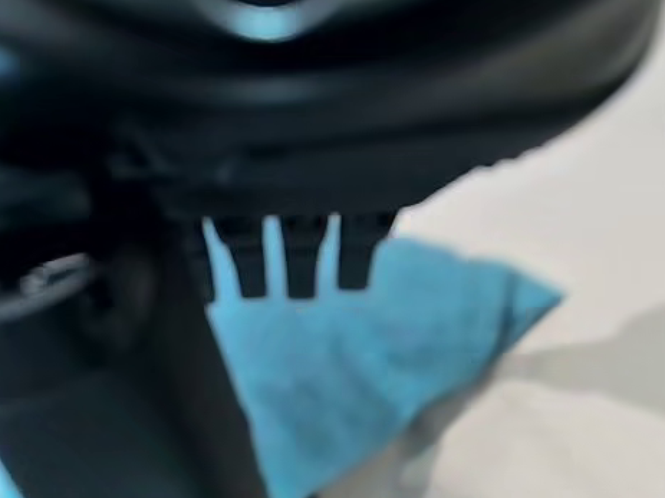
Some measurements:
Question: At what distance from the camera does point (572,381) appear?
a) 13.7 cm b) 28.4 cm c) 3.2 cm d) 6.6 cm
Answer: b

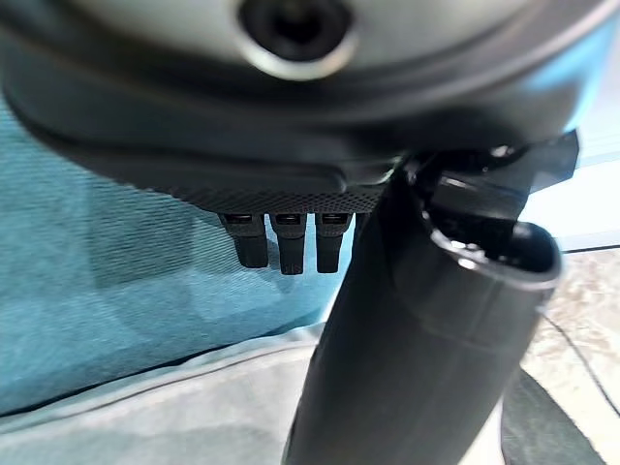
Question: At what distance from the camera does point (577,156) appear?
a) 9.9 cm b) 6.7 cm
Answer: b

